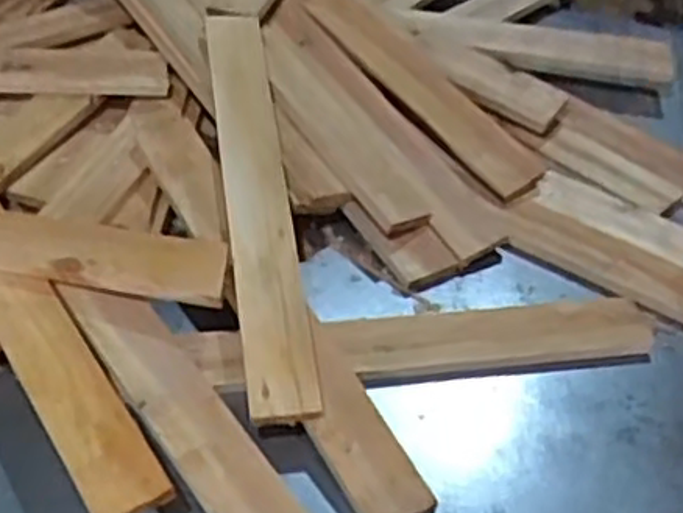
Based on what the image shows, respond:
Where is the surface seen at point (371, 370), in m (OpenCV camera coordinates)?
(0.026, 0.099, 0.806)

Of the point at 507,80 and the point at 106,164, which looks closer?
the point at 106,164

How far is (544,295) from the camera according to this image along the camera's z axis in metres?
0.882

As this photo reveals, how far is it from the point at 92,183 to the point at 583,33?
0.627 meters

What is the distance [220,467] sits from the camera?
0.697 metres

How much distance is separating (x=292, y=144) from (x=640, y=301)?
367mm

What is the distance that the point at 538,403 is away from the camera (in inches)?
31.68

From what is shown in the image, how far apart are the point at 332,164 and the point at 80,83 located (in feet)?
0.949

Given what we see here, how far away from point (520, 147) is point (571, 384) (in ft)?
1.000

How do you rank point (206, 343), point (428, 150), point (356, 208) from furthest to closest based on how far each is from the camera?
point (428, 150)
point (356, 208)
point (206, 343)

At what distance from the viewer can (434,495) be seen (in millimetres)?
725

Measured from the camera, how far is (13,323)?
77.7 centimetres

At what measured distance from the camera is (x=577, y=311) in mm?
865

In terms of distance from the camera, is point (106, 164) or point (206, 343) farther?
point (106, 164)

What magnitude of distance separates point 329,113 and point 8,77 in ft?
1.132

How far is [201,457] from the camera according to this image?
699 mm

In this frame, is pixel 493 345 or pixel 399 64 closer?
pixel 493 345

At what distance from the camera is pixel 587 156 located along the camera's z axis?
1.011m

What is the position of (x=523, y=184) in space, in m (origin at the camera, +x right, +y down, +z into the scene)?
(0.189, -0.074, 0.987)

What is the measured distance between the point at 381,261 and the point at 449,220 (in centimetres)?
7.9

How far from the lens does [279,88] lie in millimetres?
995

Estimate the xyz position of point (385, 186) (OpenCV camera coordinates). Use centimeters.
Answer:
(4.4, -6.9, 92.5)

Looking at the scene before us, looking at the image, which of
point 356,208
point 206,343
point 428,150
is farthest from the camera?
point 428,150
